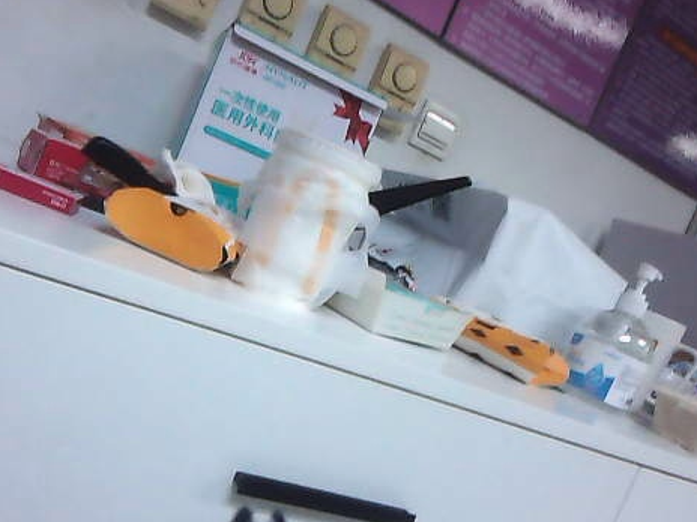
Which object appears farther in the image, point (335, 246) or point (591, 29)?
point (591, 29)

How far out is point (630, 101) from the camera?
149.6 cm

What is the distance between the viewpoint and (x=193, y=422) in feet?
1.51

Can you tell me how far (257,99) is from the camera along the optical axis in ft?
3.59

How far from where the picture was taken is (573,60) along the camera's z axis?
4.639 ft

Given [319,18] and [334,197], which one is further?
[319,18]

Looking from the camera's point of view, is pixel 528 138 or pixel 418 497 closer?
pixel 418 497

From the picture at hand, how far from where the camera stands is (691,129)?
158.5cm

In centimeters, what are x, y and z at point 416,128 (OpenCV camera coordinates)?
(13.1, -25.6, 131.4)

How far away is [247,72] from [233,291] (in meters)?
0.66

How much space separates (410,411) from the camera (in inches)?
20.94

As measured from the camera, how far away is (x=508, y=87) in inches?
54.34

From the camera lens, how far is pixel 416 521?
55.8 centimetres

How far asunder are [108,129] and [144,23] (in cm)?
18.0

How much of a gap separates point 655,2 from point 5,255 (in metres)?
1.47

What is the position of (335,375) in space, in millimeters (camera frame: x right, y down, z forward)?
(-9, 84, 498)

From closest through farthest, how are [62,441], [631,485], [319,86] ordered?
[62,441] < [631,485] < [319,86]

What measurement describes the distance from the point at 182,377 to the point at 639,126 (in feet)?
4.45

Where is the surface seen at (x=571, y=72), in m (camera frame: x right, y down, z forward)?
(0.456, -0.386, 1.419)

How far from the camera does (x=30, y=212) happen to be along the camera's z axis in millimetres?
479

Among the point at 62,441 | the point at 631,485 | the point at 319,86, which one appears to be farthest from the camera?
the point at 319,86

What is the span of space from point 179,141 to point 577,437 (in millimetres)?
769

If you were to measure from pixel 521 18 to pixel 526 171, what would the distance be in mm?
304
